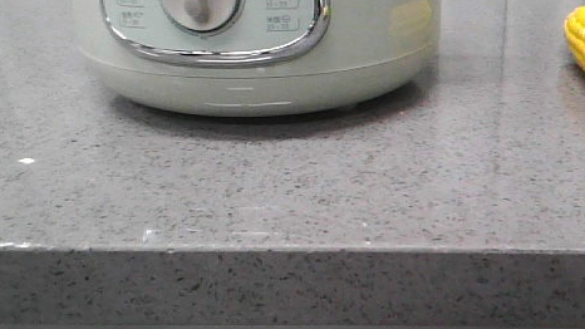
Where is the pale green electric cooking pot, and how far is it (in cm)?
(193, 0), 29.7 cm
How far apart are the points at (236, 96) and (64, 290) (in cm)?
12.9
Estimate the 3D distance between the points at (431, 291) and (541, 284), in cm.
4.6
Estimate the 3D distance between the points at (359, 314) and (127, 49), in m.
0.199
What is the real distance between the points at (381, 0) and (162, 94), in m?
0.133
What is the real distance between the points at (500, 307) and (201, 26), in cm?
19.8
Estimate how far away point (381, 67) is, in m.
0.361
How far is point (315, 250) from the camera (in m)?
0.255
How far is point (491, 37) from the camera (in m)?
0.853
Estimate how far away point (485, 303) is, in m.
0.261
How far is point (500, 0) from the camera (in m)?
0.836
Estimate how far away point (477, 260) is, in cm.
25.2
